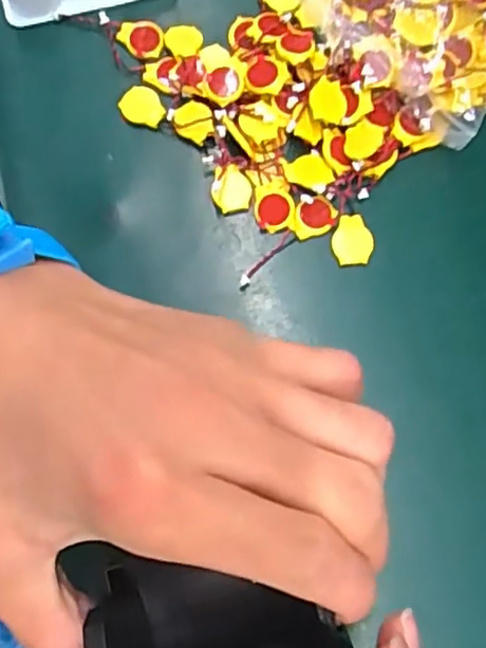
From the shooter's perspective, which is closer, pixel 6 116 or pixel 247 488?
pixel 247 488

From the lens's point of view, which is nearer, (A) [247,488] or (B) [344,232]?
(A) [247,488]

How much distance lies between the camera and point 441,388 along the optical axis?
0.320 meters

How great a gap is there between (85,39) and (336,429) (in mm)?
282

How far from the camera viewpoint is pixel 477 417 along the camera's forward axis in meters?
0.316

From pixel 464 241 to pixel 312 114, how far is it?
9.8cm

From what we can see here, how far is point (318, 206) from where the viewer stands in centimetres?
33.4

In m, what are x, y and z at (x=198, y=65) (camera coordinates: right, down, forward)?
(-0.023, -0.132, 0.346)

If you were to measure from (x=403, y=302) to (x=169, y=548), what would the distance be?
0.209 meters

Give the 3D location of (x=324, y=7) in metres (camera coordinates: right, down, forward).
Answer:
(0.041, -0.159, 0.341)

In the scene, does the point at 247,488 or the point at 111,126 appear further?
the point at 111,126

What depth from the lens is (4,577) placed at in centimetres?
17.6

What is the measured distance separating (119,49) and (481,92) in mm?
187

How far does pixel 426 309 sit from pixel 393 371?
0.115ft

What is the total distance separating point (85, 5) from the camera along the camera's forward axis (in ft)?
1.206

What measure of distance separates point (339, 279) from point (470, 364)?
0.075 meters

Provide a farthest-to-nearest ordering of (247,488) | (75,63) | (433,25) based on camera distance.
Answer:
(75,63) → (433,25) → (247,488)

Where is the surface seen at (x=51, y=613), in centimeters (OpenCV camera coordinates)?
(-5.3, 8.0, 18.3)

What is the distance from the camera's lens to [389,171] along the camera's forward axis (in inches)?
13.31

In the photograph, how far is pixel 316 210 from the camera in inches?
13.18

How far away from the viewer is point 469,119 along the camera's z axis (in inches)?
12.82

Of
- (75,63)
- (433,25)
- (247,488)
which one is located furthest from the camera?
(75,63)

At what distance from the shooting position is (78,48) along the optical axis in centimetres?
36.1
